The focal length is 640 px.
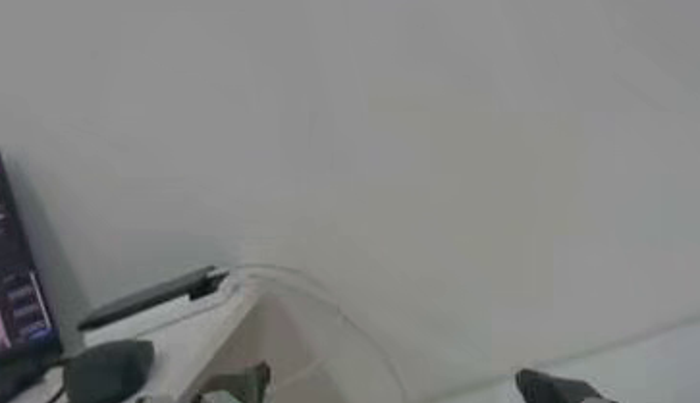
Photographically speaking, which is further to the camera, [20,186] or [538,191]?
[20,186]

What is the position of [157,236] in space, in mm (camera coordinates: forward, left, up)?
(764, 229, -42)

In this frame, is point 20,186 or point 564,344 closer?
point 564,344

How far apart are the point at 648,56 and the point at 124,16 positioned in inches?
22.00

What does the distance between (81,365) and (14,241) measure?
1.069 ft

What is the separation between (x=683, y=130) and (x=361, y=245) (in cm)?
35.4

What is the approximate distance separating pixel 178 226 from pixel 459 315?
344 millimetres

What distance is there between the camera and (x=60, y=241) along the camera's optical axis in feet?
2.602

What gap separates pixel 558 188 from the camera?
66.3 centimetres

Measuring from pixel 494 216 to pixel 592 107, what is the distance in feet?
0.491

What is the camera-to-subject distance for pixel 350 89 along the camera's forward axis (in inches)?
27.07

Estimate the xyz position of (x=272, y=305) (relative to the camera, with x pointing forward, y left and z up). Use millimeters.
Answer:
(750, 90, -123)

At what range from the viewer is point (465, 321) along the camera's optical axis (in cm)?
70.6

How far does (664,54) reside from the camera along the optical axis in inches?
24.47

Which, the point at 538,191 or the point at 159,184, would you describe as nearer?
the point at 538,191

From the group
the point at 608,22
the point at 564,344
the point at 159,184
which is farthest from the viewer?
the point at 159,184

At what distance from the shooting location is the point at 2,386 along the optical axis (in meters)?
0.671

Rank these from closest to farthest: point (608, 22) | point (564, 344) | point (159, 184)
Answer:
point (608, 22) < point (564, 344) < point (159, 184)

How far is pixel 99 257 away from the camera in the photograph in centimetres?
78.6

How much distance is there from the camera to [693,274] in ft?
2.134

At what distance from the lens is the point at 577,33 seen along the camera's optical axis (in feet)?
2.080

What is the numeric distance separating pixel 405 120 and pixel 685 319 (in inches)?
14.35

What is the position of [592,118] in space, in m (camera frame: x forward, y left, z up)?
(0.645, -0.248, 0.084)
